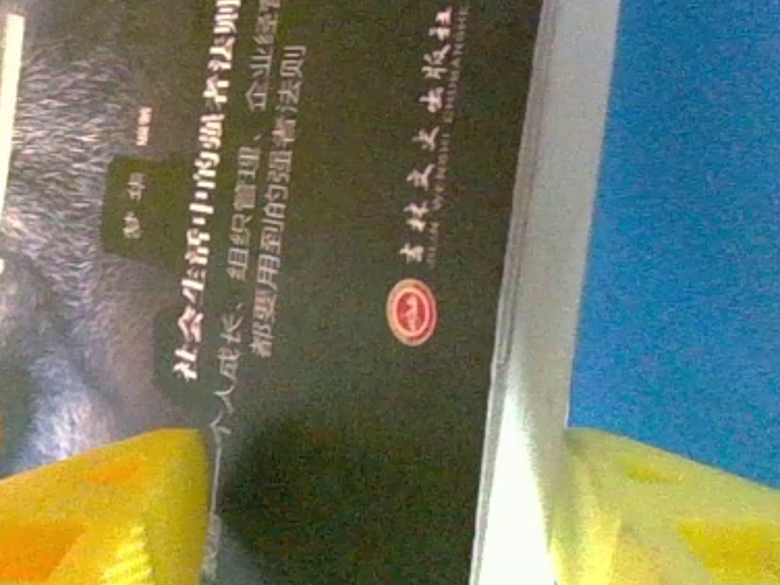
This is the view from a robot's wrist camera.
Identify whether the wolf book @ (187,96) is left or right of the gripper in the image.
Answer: Left, as far as I can tell.
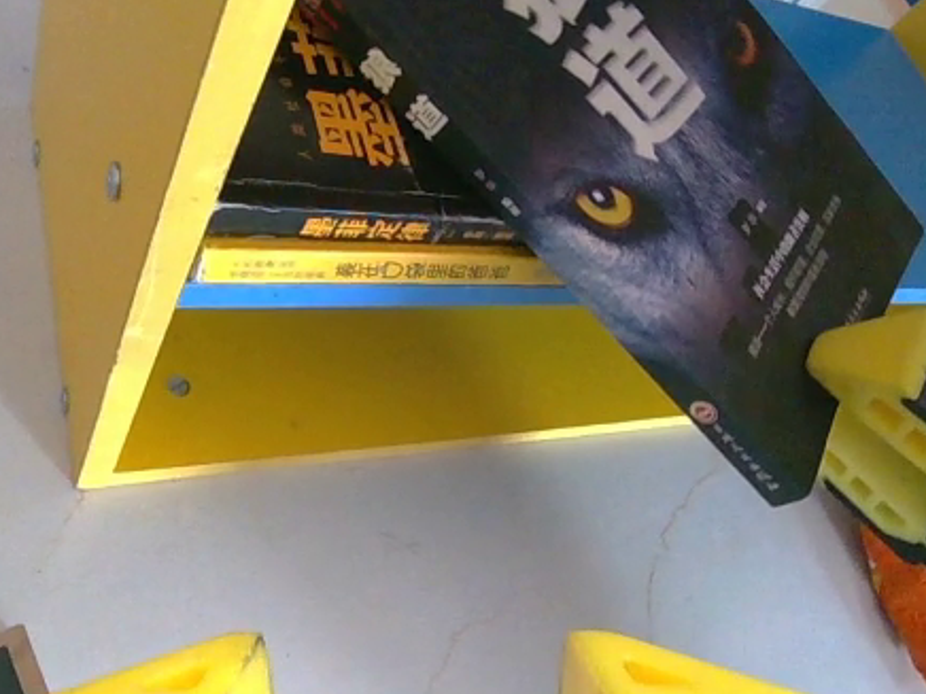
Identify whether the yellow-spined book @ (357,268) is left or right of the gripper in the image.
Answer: Left, as far as I can tell.
